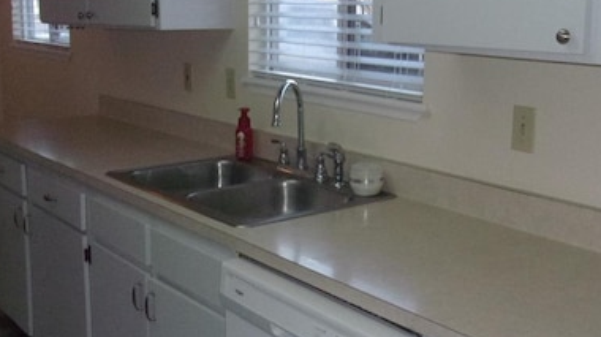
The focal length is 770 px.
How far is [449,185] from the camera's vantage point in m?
2.09

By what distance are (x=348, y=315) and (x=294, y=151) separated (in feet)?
3.82

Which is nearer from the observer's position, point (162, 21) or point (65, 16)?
point (162, 21)

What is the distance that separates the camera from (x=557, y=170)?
185 centimetres

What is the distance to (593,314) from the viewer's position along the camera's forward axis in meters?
1.41

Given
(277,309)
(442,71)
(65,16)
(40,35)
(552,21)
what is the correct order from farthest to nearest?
(40,35), (65,16), (442,71), (277,309), (552,21)

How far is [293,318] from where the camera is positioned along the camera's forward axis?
64.4 inches

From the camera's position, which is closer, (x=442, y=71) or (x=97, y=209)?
(x=442, y=71)

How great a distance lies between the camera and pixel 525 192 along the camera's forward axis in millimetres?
1907

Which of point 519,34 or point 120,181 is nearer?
point 519,34

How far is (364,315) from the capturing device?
5.03 ft

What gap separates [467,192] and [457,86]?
0.29 metres

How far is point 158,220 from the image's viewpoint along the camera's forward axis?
221 centimetres

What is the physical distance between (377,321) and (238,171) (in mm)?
1336

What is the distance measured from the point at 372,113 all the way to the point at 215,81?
927 millimetres

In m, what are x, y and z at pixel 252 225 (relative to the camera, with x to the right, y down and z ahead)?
(-0.12, 0.14, 1.96)

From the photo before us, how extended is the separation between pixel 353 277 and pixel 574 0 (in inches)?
27.6

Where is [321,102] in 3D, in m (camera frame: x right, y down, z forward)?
(0.07, -0.22, 2.56)

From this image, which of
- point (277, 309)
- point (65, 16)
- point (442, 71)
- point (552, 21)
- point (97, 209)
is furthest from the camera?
point (65, 16)

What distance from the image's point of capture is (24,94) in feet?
15.5

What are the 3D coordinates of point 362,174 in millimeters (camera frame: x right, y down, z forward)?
(182, 18, 2218)

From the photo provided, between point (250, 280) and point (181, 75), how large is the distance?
5.55 feet

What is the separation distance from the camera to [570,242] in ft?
5.90
